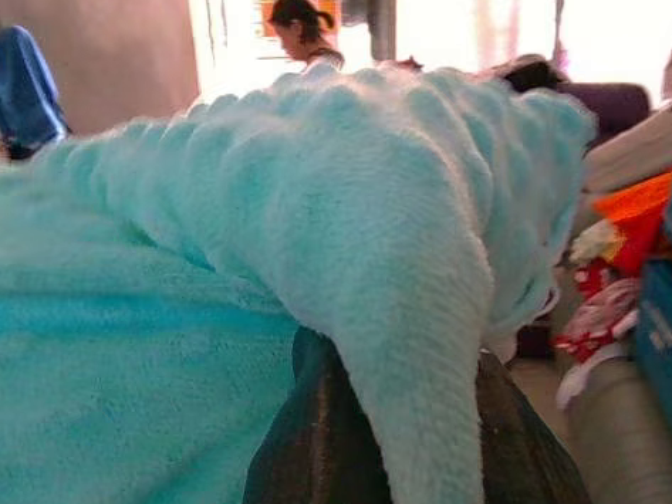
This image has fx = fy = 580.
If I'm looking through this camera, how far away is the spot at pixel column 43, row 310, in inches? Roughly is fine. Its depth is about 4in.
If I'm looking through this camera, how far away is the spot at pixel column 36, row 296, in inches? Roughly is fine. Its depth is about 4in.
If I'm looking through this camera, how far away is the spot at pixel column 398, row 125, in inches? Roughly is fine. Its depth is about 3in.
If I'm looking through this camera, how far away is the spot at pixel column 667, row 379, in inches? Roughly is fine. Its depth is about 33in.
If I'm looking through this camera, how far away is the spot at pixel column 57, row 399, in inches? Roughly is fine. Its depth is about 4in.
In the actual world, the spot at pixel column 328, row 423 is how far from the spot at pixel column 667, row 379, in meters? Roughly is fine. Best guess: 0.93m.
